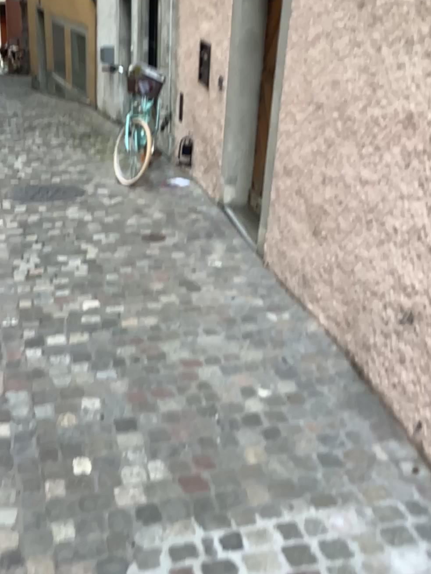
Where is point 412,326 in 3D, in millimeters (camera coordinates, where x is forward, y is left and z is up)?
(2581, -719, -142)

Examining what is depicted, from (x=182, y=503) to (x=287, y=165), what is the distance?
2.22 m

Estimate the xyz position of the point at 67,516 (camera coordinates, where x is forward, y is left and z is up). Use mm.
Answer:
(2271, 481, -744)

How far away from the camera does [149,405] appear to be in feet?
9.54

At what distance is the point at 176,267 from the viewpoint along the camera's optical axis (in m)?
4.52

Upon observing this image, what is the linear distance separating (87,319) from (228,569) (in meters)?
1.88

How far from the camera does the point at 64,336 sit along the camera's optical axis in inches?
138

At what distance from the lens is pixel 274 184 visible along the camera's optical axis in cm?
425

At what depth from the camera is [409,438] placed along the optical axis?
102 inches

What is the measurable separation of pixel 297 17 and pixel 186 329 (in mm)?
1789

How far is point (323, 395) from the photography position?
9.95 ft

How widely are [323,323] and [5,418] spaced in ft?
5.17

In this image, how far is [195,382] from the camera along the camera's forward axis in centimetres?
310

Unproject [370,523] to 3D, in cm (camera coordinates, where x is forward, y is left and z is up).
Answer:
(232, -50, -76)

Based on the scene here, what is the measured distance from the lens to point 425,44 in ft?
8.00

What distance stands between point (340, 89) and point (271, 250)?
1.37m

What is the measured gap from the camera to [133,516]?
7.49ft

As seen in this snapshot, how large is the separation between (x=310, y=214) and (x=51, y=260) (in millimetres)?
1839
